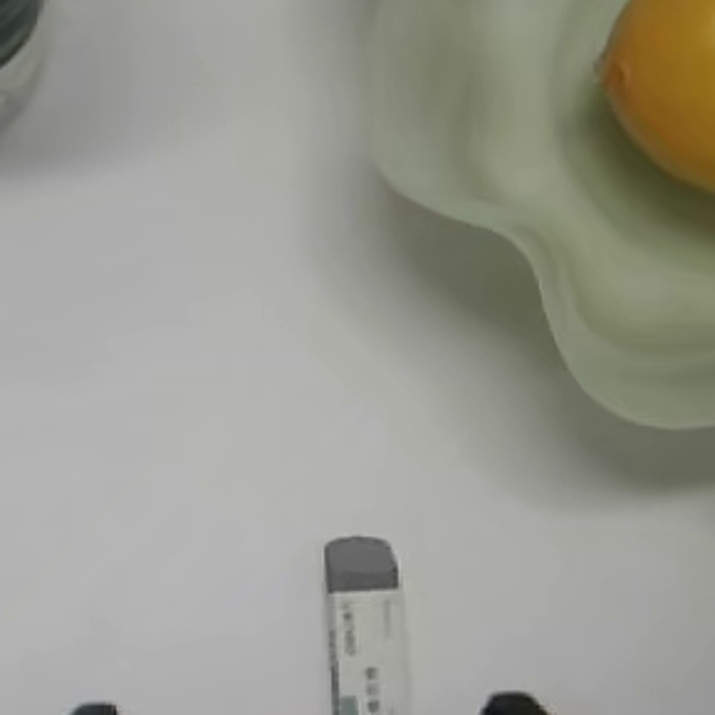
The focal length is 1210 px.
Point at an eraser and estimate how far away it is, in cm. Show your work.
Position in the image: (372, 691)
Edge pixels: (333, 685), (407, 682)
Span in pixels = √((407 - 333)² + (685 - 682)²) = 74 px
Physical span ≈ 1.6 cm
Distance = focal length · physical span / span in pixels = 1210 · 1.6 / 74 = 26.2 cm
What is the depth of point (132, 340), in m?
0.278
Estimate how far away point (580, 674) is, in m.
0.281
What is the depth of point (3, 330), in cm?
27.4
